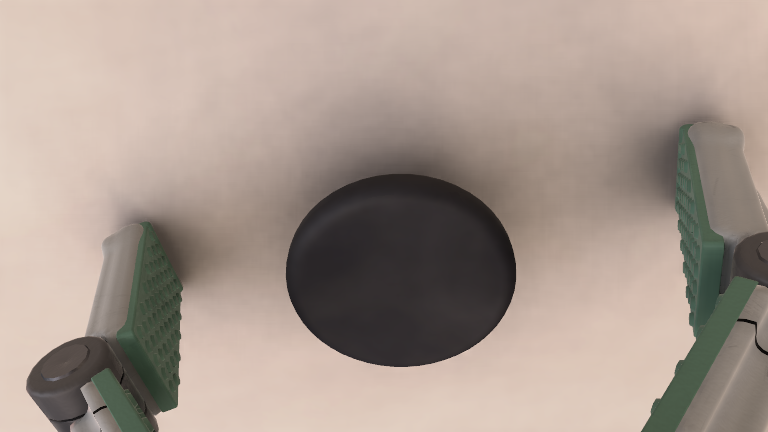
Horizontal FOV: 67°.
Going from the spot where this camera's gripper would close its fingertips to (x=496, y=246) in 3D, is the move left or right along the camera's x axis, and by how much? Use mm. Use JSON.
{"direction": "right", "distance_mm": 19}

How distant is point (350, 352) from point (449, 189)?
0.052 meters

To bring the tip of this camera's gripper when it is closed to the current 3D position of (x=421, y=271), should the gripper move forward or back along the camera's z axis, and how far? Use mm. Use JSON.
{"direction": "back", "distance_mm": 23}

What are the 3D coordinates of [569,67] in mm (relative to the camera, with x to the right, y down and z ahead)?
(44, -35, 136)

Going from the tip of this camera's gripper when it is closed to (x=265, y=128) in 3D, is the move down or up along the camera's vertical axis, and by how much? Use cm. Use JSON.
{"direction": "up", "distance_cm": 2.1}

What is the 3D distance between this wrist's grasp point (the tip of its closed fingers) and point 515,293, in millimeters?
43

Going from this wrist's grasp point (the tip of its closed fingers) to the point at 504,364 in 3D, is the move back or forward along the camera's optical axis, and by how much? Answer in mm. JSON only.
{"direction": "forward", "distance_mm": 31}

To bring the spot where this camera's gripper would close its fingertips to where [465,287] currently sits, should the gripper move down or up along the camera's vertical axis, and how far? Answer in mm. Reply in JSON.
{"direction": "down", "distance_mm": 18}

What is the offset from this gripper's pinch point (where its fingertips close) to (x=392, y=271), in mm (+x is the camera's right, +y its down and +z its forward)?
(-4, 14, -23)

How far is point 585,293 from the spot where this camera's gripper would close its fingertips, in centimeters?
6.0

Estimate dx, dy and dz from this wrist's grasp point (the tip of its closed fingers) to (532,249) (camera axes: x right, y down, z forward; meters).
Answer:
(0.036, 0.010, 0.006)

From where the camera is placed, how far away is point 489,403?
199 millimetres

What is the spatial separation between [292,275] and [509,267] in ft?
0.167

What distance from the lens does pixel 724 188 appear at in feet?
0.379

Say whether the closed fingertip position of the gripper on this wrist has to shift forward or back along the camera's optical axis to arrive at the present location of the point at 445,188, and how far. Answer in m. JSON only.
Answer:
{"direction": "back", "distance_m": 0.031}

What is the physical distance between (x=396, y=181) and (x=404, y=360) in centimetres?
5.1

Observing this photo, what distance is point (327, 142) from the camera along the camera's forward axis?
14.8 cm

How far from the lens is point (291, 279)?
0.138 metres

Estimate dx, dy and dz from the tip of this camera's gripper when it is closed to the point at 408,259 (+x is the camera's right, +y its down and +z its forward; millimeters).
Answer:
(-1, 11, -25)

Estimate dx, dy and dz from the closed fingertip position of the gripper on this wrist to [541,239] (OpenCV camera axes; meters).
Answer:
(0.038, 0.007, 0.004)
